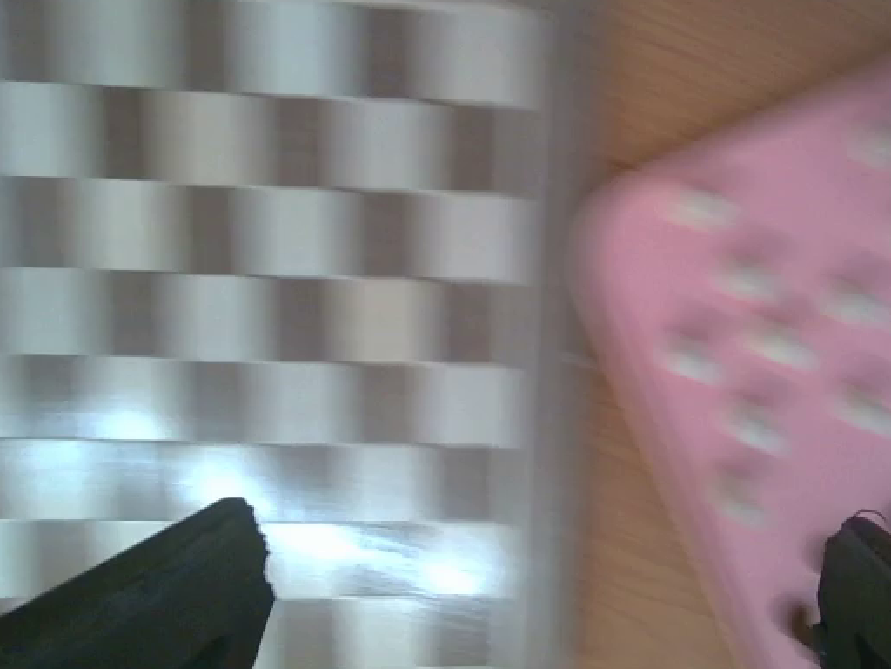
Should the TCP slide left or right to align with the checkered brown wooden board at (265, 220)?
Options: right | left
left
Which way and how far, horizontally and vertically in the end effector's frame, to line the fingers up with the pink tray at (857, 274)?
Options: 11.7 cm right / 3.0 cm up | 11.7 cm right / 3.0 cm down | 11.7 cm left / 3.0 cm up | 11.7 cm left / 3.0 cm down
11.7 cm right / 3.0 cm down
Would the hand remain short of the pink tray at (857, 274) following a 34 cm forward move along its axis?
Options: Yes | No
No
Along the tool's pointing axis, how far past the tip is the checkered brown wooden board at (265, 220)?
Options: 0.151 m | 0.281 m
0.151 m
